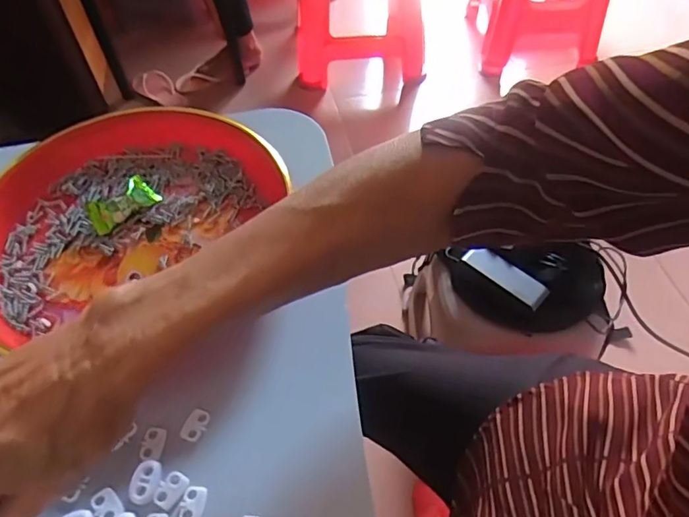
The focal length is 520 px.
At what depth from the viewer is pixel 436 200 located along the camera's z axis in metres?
0.258

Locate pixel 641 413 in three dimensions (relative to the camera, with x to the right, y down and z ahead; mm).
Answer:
(242, 126, 426)

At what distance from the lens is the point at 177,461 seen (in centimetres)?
29.2

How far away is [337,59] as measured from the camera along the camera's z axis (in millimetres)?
1638

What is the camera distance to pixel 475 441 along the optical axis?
0.476 metres

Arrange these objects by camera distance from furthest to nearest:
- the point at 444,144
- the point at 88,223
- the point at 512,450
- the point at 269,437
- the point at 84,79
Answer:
the point at 84,79 > the point at 512,450 > the point at 88,223 > the point at 269,437 > the point at 444,144

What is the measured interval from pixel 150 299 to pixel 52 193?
21.8 cm

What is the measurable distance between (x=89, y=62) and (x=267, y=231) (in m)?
1.632

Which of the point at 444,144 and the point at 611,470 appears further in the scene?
the point at 611,470

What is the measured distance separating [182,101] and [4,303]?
4.806 feet

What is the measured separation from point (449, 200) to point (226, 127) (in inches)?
8.73

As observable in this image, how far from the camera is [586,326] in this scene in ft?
2.532

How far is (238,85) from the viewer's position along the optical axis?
5.751 ft

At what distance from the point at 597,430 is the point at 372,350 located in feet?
0.813

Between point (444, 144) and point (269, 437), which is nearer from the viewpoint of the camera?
point (444, 144)

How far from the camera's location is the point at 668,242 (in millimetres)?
266

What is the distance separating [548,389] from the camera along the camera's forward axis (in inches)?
18.43

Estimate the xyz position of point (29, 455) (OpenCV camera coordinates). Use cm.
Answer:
(-12.8, 8.0, 21.4)

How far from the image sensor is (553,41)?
1.643 meters

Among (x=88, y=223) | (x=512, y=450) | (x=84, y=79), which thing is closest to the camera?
(x=88, y=223)

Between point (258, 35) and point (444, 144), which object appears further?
point (258, 35)

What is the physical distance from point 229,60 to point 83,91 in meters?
0.454

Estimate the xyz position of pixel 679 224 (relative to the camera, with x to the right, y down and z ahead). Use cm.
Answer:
(16.3, -1.7, 25.5)
